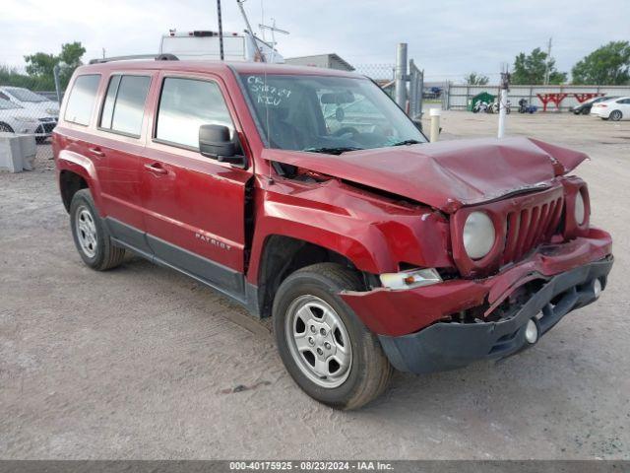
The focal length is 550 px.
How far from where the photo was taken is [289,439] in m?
2.84

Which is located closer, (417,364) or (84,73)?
(417,364)

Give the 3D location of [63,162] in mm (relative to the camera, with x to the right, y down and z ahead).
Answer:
(-2448, -723, 5336)

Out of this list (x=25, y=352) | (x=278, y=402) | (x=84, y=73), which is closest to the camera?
(x=278, y=402)

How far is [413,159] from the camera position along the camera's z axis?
9.63ft

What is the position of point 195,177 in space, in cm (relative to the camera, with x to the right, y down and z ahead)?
(-81, -40, 372)

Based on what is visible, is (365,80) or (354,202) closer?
(354,202)

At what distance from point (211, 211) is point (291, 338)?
103 centimetres

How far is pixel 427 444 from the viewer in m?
2.81

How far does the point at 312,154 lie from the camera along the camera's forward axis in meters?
3.15

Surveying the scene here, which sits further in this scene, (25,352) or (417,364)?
(25,352)

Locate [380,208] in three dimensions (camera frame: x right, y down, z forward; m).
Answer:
(0.32, -0.14, 2.71)

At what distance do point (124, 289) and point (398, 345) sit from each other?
124 inches

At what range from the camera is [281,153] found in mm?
3217

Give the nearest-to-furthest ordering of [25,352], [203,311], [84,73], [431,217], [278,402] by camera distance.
[431,217] < [278,402] < [25,352] < [203,311] < [84,73]

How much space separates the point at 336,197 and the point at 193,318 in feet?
6.57

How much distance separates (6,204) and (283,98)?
655 centimetres

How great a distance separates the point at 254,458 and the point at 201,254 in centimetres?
158

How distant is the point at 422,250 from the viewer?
2537 mm

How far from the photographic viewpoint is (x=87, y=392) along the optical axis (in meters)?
3.27

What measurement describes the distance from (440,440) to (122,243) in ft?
10.7

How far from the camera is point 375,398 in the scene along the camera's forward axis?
9.93 feet

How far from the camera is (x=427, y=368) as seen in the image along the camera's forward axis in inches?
107
